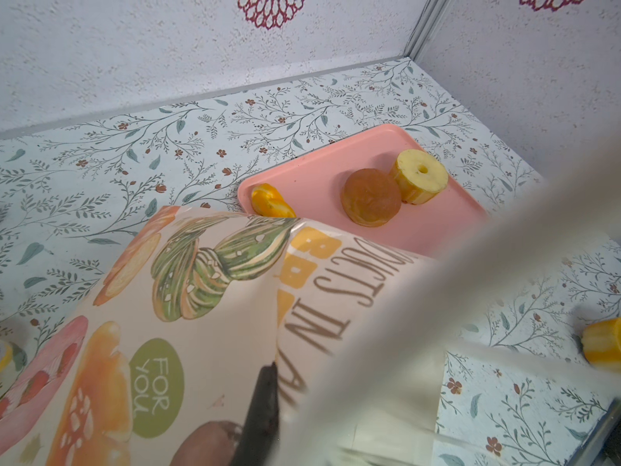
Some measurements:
Do you know how wide the round brown bun at 370,193 is, in centimetres? Just the number.
8.8
What's the spatial distance between the round brown bun at 370,193 and the pink tray at 308,178, in centimetres? Just the number.
10.8
What is the depth value of the pink tray, in centimetres? Just the number.
45.1
